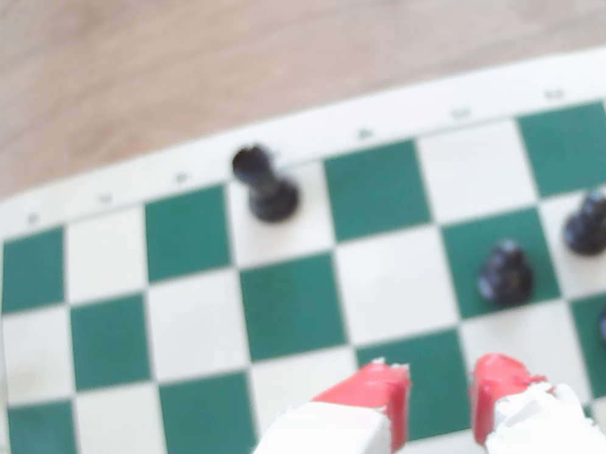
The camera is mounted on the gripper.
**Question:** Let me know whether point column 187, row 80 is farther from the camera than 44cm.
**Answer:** No

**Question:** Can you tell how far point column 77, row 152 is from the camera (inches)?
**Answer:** Approximately 13in

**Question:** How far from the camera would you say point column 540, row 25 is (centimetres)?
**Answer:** Approximately 29cm

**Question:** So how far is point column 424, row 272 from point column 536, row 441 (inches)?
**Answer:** Approximately 7in

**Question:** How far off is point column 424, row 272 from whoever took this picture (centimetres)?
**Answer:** Approximately 26cm

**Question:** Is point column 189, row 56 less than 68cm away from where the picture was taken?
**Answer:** Yes

